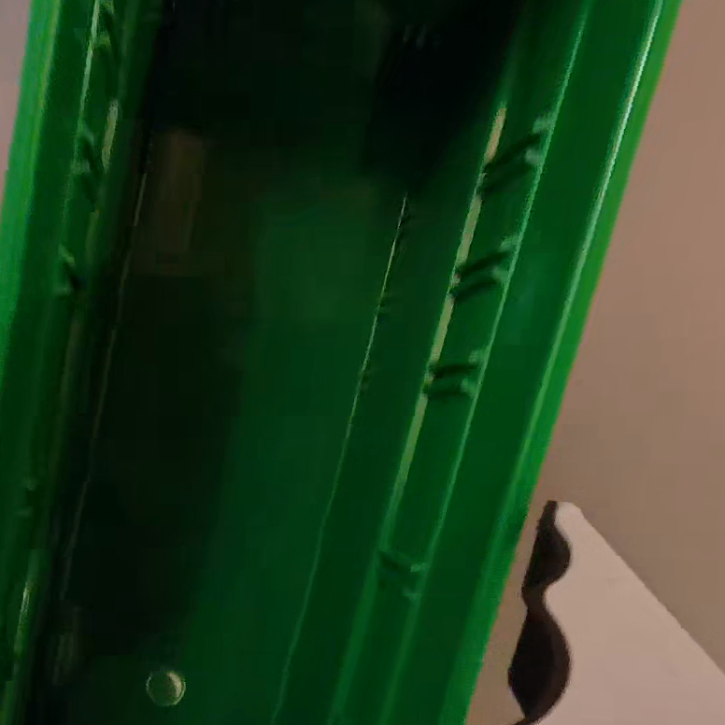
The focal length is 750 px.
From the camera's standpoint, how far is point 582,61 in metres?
0.194

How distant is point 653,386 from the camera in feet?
1.198

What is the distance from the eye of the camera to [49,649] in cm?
21.3

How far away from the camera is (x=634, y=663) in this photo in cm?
9.2

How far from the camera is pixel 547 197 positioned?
18.5 cm

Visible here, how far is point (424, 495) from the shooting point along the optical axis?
0.190m

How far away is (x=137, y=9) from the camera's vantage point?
23.9 cm

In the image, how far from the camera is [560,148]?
0.193m

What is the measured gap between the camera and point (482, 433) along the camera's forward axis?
175mm
